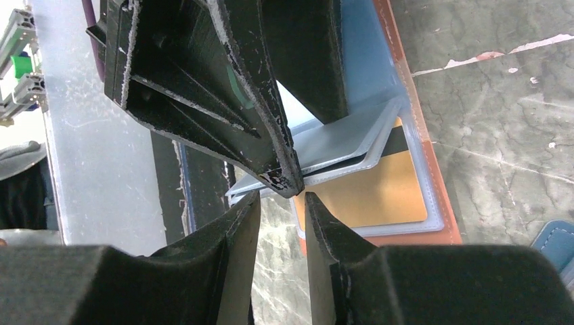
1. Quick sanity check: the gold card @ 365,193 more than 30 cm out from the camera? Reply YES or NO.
NO
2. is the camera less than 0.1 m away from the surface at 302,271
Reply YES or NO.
NO
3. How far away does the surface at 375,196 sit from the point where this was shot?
0.164 m
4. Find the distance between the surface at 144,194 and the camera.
0.348 m
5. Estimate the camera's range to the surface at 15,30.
0.549 m
